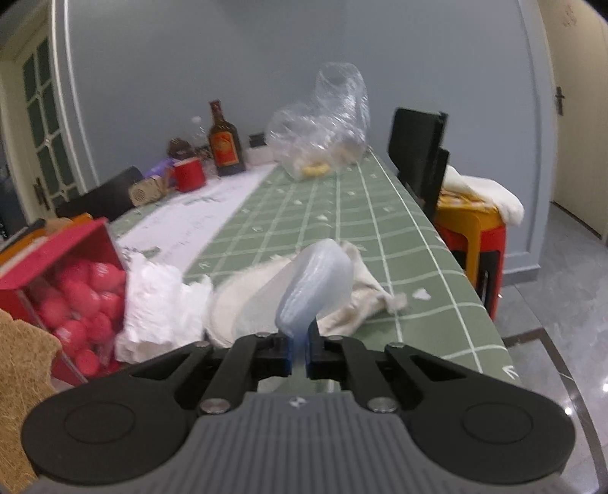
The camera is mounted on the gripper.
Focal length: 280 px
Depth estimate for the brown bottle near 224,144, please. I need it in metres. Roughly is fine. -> 0.82 metres.
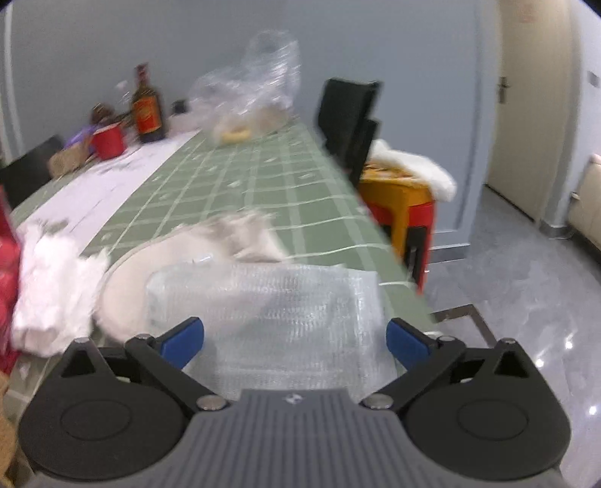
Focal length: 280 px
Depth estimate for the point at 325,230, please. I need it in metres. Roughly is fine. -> 0.26 metres.
